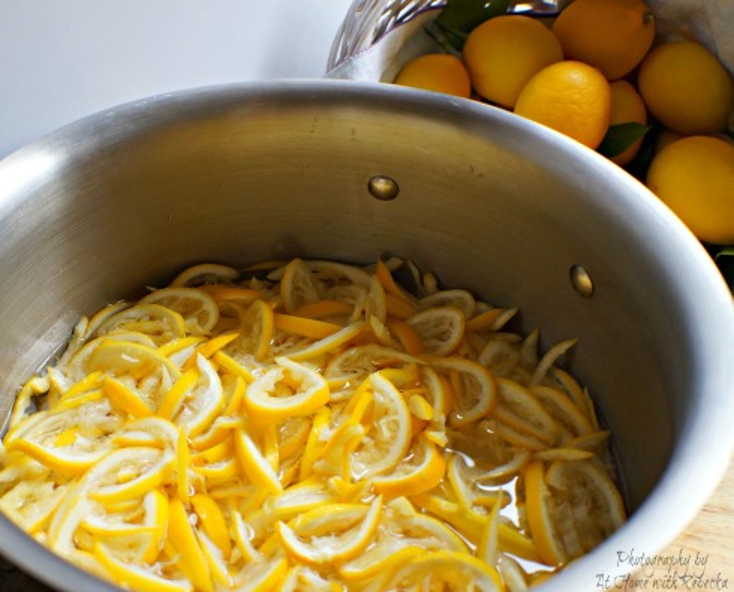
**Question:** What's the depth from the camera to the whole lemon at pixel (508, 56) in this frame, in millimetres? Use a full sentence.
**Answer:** Measured from the camera, the whole lemon at pixel (508, 56) is 854 millimetres away.

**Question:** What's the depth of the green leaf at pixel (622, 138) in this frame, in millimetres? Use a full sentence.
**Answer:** Measured from the camera, the green leaf at pixel (622, 138) is 840 millimetres away.

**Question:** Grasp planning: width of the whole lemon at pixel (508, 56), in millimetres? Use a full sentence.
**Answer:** From the image, the width of the whole lemon at pixel (508, 56) is estimated at 64 millimetres.

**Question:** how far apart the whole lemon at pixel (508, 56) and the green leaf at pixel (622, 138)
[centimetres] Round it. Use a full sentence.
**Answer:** Measured point to point, the whole lemon at pixel (508, 56) and the green leaf at pixel (622, 138) are 10 centimetres apart.

